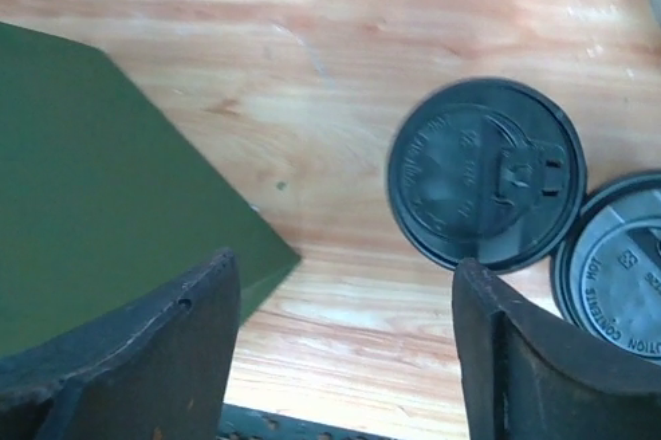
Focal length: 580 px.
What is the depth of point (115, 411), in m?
0.077
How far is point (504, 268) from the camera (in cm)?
24.8
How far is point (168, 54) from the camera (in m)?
0.397
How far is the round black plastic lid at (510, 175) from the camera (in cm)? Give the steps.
Real span ≈ 8.4 cm
Edges: (388, 175), (585, 175)
Span in pixels = 585 - 388 = 197 px
Depth = focal length * real span / span in pixels = 580 * 8.4 / 197 = 24.7 cm
